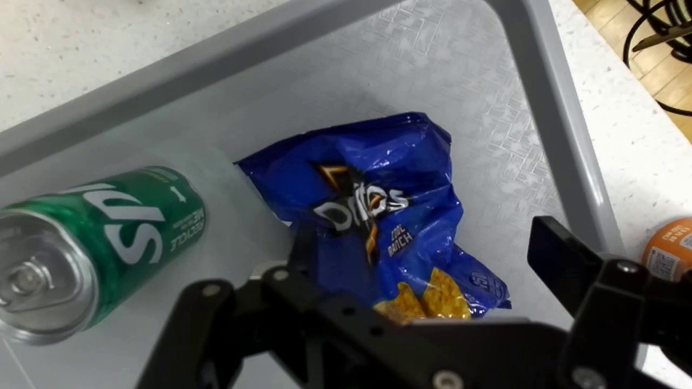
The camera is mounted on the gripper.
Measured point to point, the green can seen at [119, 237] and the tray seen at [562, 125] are 241mm apart.
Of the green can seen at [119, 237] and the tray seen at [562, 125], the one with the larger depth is the tray.
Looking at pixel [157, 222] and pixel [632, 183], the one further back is pixel [632, 183].
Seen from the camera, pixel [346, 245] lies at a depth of 193mm.
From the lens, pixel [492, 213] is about 248mm away.
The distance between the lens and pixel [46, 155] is 245mm.
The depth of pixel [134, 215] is 176mm.
